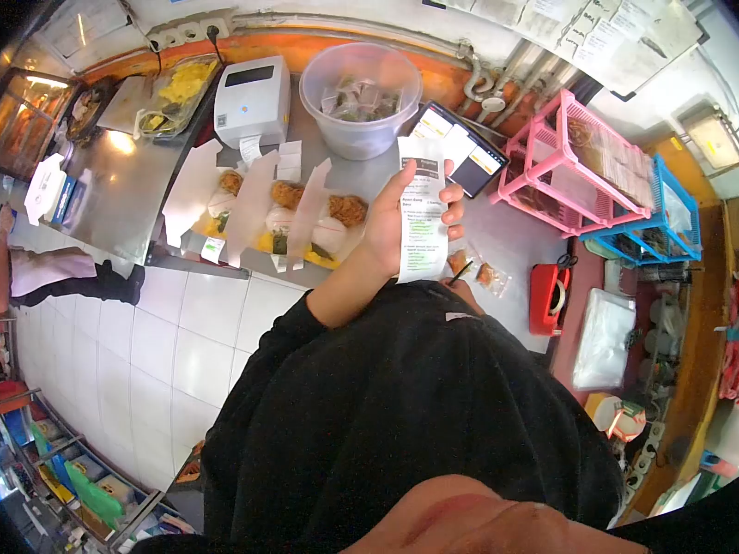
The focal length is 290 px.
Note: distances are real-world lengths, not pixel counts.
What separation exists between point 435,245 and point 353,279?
10.8 centimetres

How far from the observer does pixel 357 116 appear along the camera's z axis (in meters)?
0.627

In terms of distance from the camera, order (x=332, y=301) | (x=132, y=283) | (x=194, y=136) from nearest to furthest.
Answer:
(x=332, y=301)
(x=194, y=136)
(x=132, y=283)

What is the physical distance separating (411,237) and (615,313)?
824mm

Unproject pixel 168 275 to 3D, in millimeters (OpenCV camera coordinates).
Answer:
(-1235, -20, 1427)

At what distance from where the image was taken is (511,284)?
71.6 centimetres

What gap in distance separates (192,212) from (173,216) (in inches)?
2.67

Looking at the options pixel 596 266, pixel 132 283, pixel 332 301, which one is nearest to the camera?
pixel 332 301

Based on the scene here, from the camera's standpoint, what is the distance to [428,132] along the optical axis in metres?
0.648

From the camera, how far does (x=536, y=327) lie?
2.239 feet

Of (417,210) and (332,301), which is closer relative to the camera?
(417,210)

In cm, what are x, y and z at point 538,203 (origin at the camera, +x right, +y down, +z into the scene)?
(47.9, -21.4, 69.1)

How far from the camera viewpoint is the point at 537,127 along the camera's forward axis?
1.780 feet

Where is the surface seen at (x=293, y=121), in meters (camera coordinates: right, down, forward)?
(-0.220, -0.444, 0.703)

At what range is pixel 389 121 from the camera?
1.582ft

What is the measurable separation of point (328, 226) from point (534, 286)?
57.7 centimetres

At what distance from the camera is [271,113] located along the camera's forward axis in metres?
0.557

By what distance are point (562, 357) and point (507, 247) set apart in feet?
1.239

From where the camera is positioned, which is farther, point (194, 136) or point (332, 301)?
point (194, 136)

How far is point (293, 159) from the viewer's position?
697mm

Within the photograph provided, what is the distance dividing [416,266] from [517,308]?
1.795 ft

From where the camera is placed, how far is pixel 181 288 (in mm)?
1447
